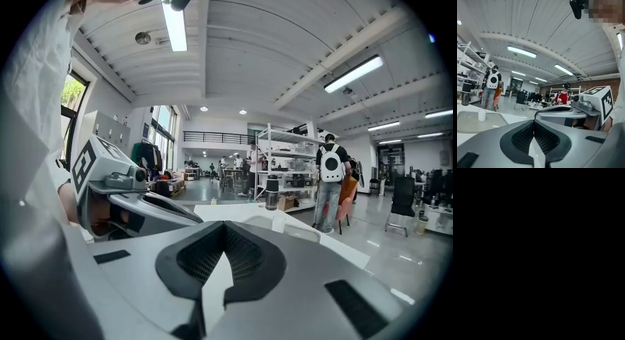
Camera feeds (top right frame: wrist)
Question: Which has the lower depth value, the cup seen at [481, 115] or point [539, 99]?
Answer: cup seen at [481, 115]

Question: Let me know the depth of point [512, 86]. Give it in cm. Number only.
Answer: 438.0

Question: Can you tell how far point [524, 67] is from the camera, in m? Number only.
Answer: 4.195

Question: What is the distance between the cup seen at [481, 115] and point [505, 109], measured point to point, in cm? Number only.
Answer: 256.8

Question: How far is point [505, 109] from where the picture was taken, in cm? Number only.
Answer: 225.6

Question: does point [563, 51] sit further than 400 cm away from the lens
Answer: nope

